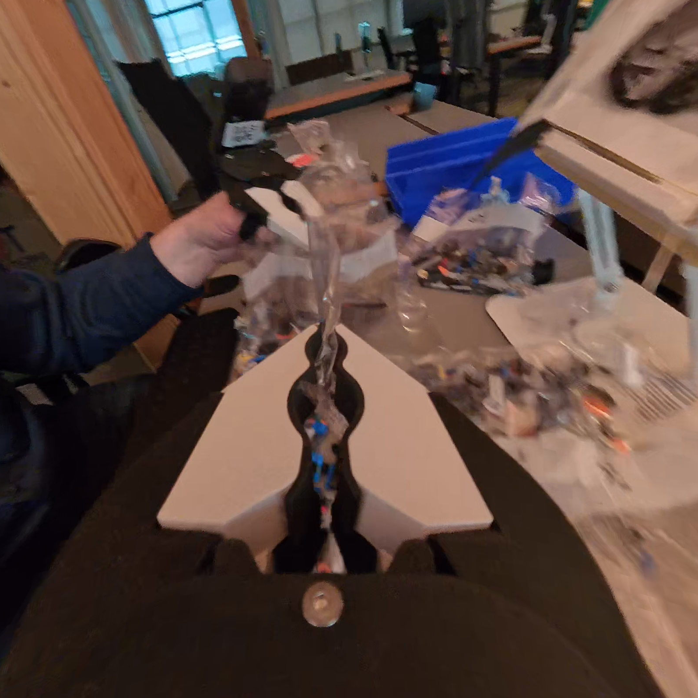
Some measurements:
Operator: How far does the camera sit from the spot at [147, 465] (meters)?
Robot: 0.070 m
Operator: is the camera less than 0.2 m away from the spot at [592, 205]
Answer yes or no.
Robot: no
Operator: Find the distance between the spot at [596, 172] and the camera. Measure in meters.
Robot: 0.265 m
